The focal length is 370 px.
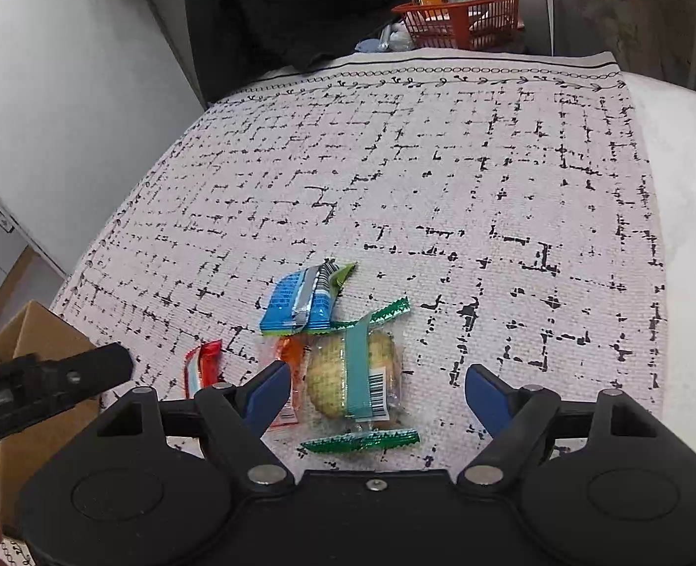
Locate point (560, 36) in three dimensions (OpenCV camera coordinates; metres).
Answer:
(0.418, -0.500, 0.527)

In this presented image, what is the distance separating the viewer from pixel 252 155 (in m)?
0.39

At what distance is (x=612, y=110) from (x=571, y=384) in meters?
0.26

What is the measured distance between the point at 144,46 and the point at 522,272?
62.80 inches

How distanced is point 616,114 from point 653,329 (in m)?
0.21

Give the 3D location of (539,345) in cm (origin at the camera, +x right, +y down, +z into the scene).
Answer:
(9.7, 3.2, 16.8)

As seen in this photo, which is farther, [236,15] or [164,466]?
[236,15]

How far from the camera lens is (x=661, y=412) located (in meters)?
0.12

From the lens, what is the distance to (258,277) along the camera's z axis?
0.27 metres

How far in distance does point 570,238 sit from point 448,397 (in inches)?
4.85

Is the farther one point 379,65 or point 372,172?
point 379,65

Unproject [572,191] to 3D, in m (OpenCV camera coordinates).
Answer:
(0.153, -0.064, 0.214)

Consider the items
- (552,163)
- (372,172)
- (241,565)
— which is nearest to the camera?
(241,565)

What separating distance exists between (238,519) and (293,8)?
0.59 m

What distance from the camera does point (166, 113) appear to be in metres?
1.30

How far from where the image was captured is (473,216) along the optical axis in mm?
230

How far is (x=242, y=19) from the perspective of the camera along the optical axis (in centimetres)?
42.5

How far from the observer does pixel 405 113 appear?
0.34 meters

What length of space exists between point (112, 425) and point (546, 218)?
0.24 m

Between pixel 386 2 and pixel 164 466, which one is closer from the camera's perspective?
pixel 164 466

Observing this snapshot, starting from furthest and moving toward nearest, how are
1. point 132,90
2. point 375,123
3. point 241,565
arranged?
point 132,90, point 375,123, point 241,565

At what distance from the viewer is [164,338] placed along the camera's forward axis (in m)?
0.28

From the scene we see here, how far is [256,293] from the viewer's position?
266 millimetres
